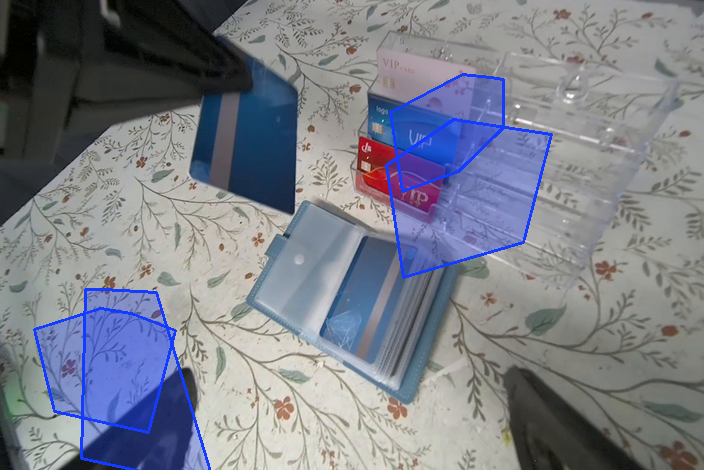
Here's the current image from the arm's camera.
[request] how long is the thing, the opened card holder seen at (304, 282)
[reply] 0.15 meters
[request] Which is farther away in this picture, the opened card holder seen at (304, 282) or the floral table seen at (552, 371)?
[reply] The opened card holder
